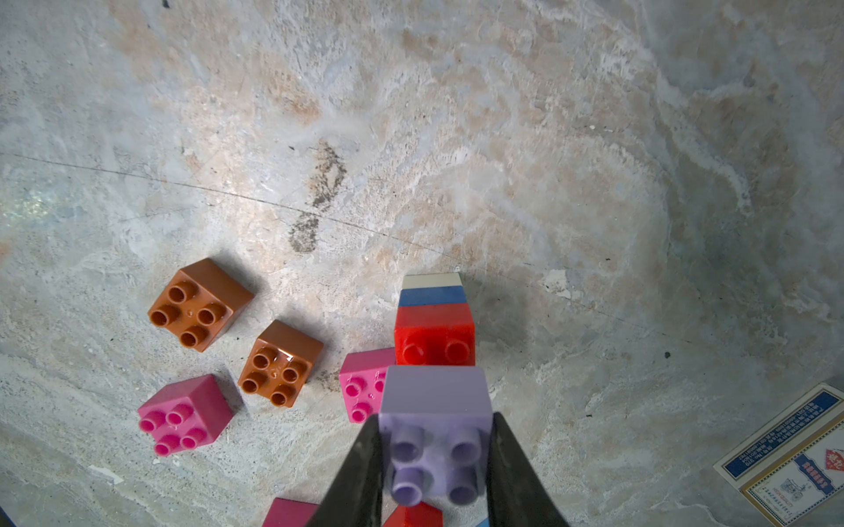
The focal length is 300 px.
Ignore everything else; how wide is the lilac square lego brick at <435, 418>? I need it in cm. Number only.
3.0

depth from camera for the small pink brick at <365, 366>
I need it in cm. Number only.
16.4

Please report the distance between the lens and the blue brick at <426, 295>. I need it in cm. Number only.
14.4

